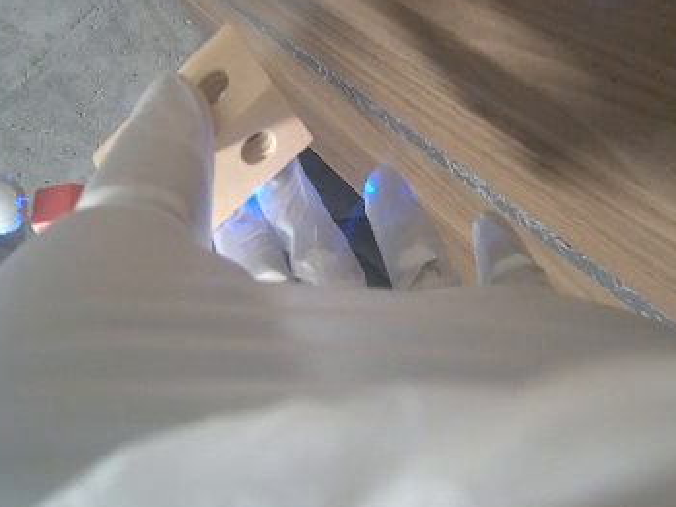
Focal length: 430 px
> The spot at x=443, y=12 is it farther from camera than the block near x=243, y=109?
yes
> Report the point-to-point distance between the spot at x=443, y=12 and the block near x=243, y=109.
10.4 centimetres
> Please tell me the depth of the spot at x=135, y=94 as seen from the camera.
78.8 centimetres
> is the spot at x=544, y=76 closer than 12 centimetres to the camera
no
